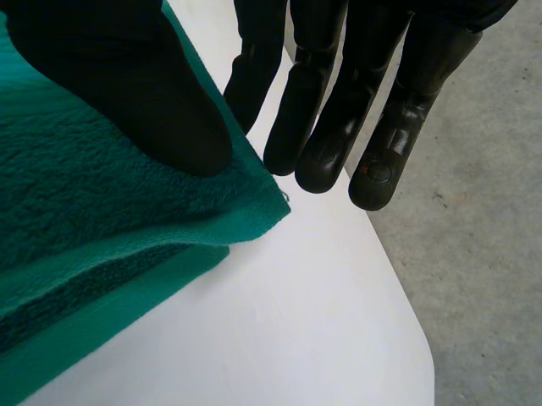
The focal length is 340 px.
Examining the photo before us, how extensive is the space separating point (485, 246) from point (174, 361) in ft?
1.574

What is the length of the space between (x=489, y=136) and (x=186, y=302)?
0.458 metres

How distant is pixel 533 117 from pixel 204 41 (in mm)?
415

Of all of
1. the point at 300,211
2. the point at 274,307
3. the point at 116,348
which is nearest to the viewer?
the point at 116,348

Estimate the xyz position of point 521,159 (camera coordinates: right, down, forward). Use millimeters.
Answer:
(334, -54, 436)

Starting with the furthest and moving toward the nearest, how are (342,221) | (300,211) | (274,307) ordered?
(342,221) → (300,211) → (274,307)

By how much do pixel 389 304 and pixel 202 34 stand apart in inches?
15.87

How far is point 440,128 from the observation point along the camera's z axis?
0.471 m

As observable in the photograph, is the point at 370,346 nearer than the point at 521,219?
Yes

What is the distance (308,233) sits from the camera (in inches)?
13.00

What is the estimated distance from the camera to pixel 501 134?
1.443 ft

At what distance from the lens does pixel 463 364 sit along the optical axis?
524 millimetres

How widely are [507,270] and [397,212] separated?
0.550ft

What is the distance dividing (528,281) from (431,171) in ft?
0.658

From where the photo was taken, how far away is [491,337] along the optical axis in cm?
49.8

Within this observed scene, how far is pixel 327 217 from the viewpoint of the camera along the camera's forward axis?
389mm

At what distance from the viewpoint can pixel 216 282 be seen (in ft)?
0.649

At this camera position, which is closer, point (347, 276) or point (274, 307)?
point (274, 307)

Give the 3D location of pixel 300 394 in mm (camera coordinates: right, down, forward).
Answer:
(21, 129, 220)

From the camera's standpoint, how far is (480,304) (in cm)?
49.5

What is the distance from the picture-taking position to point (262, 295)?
22.9 cm

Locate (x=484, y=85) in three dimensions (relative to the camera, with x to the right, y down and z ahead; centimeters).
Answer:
(28.7, -15.2, 43.7)
